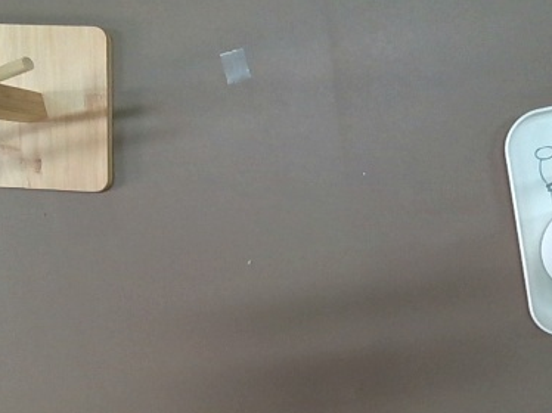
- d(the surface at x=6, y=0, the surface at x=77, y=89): 11.4 centimeters.
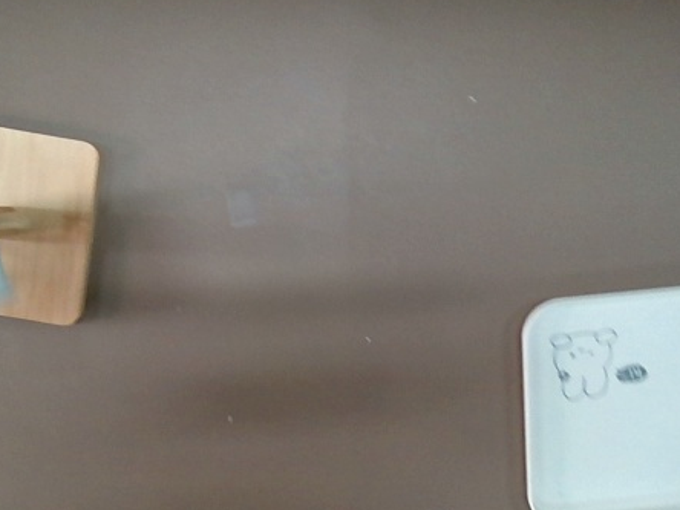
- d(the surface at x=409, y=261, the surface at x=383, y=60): 17.2 centimeters.
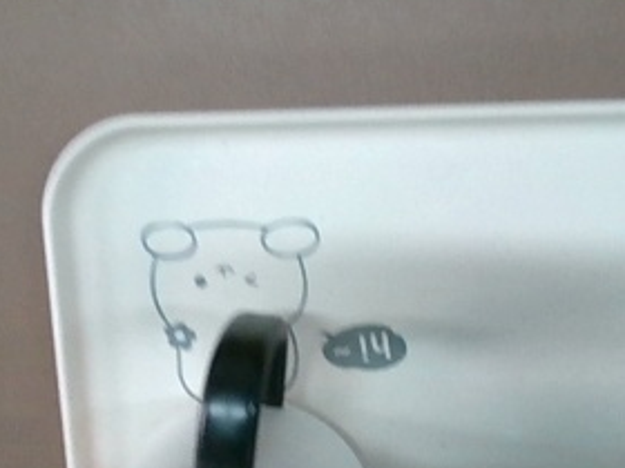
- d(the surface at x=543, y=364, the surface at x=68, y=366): 16.3 centimeters.
